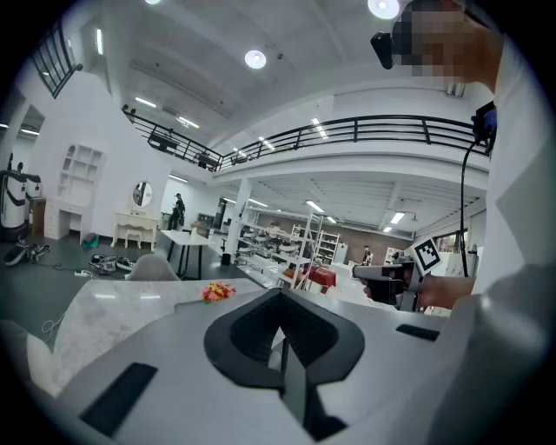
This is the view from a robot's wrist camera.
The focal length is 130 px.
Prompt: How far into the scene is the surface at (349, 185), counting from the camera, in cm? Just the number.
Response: 285.4

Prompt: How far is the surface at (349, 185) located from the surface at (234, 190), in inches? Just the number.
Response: 190.9

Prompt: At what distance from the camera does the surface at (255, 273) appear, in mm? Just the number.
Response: 3504

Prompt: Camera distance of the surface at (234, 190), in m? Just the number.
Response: 5.851

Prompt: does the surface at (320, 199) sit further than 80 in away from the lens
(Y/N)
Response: Y

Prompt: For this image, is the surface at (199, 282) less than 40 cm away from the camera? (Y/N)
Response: N

